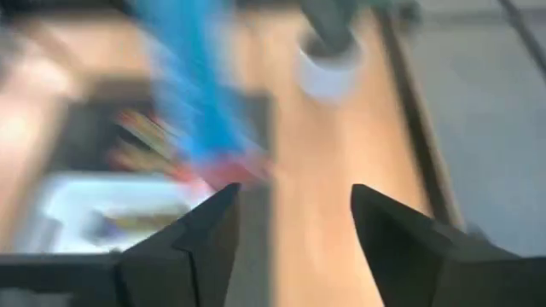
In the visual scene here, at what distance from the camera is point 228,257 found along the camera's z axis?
85 millimetres

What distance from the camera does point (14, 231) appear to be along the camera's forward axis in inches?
15.44

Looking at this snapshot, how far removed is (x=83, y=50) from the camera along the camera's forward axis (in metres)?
0.57

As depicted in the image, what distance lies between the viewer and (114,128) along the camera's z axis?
0.47m

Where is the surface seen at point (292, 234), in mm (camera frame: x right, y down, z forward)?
(27, 107, 367)

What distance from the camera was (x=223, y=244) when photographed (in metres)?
0.08

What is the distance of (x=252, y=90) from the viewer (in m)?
0.49

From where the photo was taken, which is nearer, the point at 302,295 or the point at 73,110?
the point at 302,295

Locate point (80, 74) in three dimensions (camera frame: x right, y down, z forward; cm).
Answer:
(-37.4, -15.5, 53.4)

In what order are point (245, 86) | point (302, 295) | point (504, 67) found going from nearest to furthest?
1. point (302, 295)
2. point (245, 86)
3. point (504, 67)

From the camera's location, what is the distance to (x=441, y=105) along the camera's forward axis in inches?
58.34

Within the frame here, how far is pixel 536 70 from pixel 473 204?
3.349 feet

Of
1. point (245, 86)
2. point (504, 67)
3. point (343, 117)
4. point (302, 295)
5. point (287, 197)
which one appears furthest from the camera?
point (504, 67)

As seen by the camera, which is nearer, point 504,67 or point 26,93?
point 26,93

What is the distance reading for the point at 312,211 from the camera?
0.38 metres

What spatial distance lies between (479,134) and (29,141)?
171.9 centimetres

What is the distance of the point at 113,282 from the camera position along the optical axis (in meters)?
0.04

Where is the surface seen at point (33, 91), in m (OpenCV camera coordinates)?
(-0.455, -0.119, 0.520)

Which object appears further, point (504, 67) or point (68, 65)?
point (504, 67)

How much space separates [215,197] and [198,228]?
0.074 ft

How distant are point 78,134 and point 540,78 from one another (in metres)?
2.15

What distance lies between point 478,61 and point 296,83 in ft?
5.53

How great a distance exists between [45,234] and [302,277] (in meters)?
0.36
